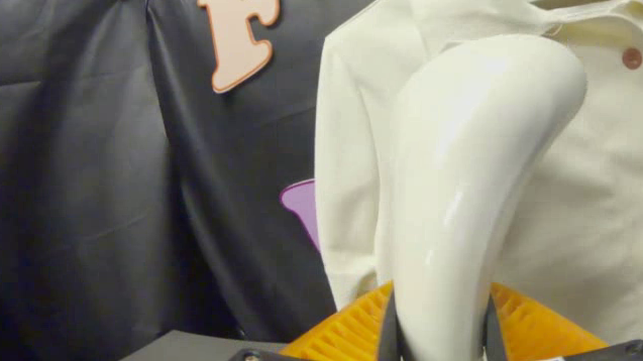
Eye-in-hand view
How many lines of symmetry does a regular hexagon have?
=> A regular hexagon has six lines of symmetry.
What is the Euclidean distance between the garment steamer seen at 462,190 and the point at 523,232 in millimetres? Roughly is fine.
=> 106mm.
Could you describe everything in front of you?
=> I'm holding a smooth, glossy white object with a curved head, which looks like a handheld steamer, in front of a cream-coloured garment with a brown button. Behind them is a dark, creased sheet with a peach letter-shaped decoration and part of a purple one. Parts of my gripper, including something orange and ribbed, show along the bottom.
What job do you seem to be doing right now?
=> Probably steaming a garment
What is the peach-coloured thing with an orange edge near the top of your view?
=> A letter-shaped decoration
